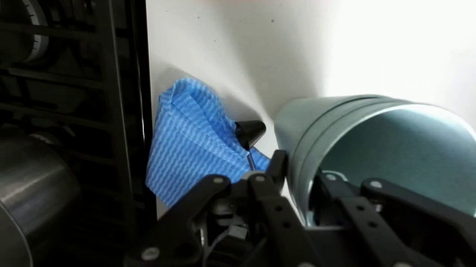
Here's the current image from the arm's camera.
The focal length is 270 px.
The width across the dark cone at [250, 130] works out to 2.9 cm.
